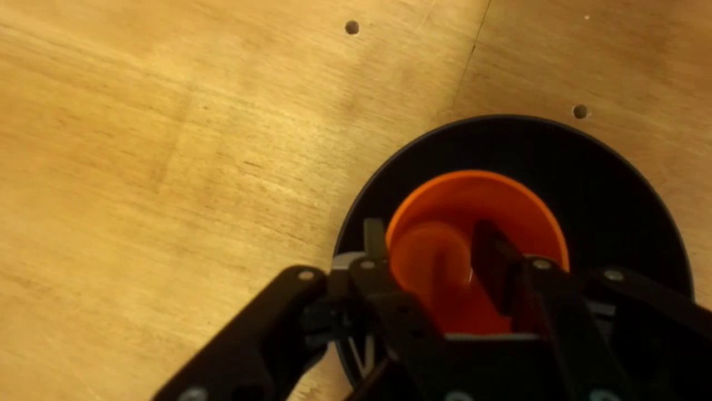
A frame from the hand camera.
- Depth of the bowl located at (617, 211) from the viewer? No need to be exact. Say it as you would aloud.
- twenty-two centimetres
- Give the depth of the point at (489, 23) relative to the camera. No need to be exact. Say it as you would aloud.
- twenty-eight centimetres
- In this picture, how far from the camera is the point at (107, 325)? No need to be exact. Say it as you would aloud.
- twenty-six centimetres
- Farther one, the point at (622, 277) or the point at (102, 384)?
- the point at (102, 384)
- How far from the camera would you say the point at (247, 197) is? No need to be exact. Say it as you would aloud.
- twenty-six centimetres
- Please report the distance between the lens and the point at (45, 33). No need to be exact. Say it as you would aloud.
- twenty-seven centimetres
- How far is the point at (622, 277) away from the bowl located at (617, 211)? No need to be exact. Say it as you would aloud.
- twelve centimetres
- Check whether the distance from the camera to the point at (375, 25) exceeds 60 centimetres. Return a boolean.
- false
